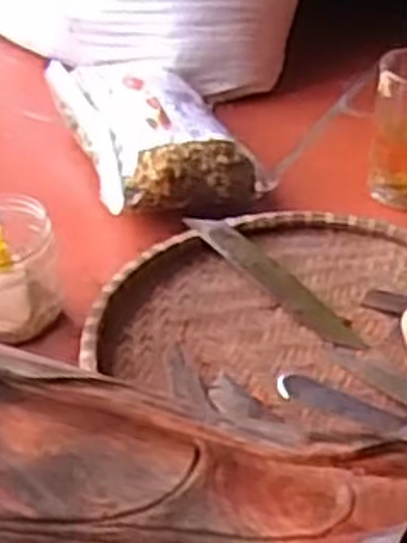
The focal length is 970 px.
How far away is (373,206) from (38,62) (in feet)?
1.433

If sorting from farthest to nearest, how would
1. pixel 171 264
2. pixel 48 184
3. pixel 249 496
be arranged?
pixel 48 184 > pixel 171 264 > pixel 249 496

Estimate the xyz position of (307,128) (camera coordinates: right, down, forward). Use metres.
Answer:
(0.109, -0.150, 1.005)

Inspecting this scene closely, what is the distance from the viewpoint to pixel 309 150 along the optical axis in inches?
38.43

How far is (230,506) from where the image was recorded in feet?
1.069

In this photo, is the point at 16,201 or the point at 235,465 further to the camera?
the point at 16,201

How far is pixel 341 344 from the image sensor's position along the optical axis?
0.717 metres

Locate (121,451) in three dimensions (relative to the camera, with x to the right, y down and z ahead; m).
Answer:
(-0.027, 0.060, 0.335)

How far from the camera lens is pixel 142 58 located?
1.003 m

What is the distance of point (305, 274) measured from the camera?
0.785 meters

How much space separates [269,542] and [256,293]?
441 mm

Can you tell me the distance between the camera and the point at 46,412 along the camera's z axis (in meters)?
0.342

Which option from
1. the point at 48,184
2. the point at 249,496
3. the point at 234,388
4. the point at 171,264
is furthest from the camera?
the point at 48,184

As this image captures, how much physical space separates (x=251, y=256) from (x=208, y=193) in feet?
0.293

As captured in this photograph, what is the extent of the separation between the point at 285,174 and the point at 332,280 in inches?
7.05

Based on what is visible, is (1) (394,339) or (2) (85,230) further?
(2) (85,230)

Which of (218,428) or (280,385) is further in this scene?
(280,385)

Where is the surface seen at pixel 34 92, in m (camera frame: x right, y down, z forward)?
(-0.179, -0.189, 1.016)

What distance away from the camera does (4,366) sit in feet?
1.123

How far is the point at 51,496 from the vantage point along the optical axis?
32.1 cm

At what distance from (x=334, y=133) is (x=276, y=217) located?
228 mm

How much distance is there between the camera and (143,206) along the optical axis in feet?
2.676

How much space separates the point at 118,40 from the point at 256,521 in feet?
2.461
